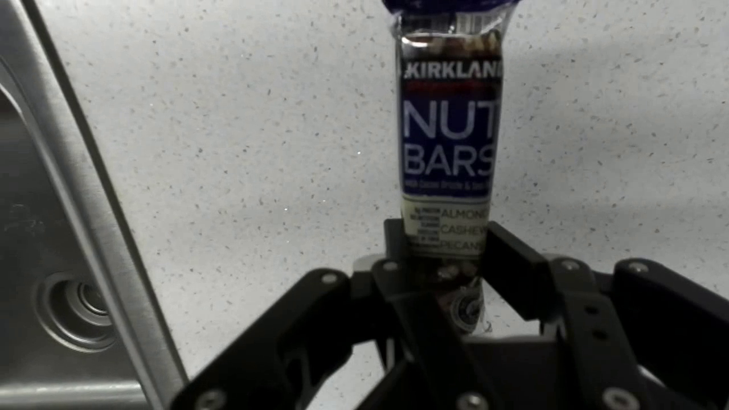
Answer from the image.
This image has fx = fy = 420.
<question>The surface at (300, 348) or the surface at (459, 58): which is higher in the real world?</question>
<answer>The surface at (300, 348)</answer>
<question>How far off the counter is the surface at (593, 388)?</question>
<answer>About 20.2 centimetres</answer>
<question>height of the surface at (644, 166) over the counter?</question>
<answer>About 0.0 centimetres</answer>
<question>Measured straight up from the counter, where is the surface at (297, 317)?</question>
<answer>About 17.8 centimetres</answer>
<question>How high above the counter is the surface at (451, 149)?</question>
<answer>About 13.2 centimetres</answer>
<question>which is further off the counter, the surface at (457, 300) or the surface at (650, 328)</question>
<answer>The surface at (650, 328)</answer>
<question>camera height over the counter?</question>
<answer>About 26.1 centimetres</answer>
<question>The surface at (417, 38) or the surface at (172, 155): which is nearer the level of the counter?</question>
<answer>The surface at (172, 155)</answer>
